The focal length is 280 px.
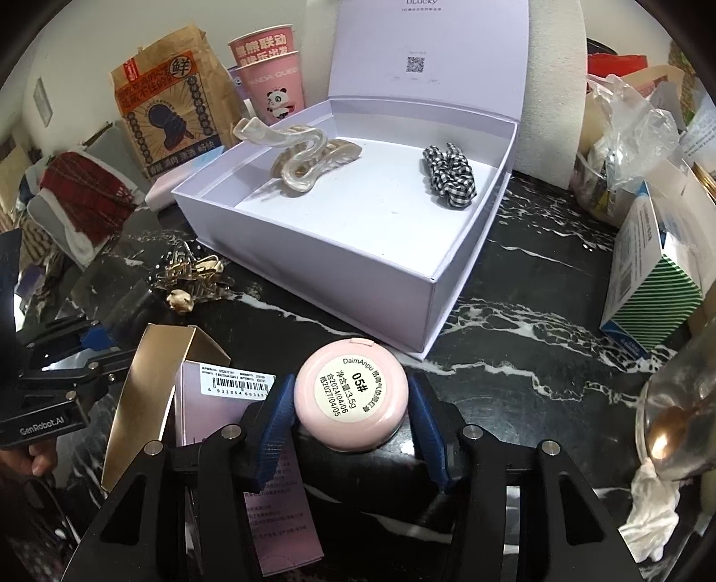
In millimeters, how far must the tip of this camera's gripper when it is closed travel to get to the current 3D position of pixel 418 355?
34

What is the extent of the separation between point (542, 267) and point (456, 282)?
3.05 inches

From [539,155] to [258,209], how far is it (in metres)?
0.271

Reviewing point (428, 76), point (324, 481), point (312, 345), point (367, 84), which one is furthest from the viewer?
point (367, 84)

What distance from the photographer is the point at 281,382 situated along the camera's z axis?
0.354ft

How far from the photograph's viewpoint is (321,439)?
10.2 cm

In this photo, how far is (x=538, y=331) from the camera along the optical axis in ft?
0.431

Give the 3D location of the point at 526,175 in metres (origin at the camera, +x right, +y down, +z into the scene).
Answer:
(0.180, -0.135, 0.222)

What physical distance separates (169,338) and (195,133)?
334mm

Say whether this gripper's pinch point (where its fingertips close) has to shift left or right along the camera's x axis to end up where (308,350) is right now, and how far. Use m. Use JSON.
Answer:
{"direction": "left", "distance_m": 0.025}

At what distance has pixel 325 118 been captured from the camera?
0.278 meters

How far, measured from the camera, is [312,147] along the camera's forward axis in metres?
0.215

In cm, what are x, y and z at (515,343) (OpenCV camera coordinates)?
(8.8, 2.0, 13.1)

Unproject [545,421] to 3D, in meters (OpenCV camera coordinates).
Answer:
(0.096, 0.057, 0.104)

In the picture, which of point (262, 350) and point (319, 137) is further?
point (319, 137)

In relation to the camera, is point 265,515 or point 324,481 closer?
point 265,515

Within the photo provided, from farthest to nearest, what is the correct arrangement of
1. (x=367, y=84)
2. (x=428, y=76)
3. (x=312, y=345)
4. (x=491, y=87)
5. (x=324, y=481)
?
(x=367, y=84) > (x=428, y=76) > (x=491, y=87) > (x=312, y=345) > (x=324, y=481)

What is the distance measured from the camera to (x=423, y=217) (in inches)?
7.56

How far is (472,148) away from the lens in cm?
22.6

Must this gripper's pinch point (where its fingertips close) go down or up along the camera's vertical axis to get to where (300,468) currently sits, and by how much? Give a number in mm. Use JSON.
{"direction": "down", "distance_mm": 39}

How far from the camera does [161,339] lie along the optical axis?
115mm

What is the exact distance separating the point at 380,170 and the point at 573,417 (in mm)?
251

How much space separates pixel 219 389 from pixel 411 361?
92mm

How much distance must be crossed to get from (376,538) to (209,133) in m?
0.449

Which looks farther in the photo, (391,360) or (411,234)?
(411,234)

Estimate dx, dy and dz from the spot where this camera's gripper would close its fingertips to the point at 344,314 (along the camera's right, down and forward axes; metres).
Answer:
(-0.006, -0.032, 0.019)

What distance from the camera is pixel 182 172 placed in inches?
10.97
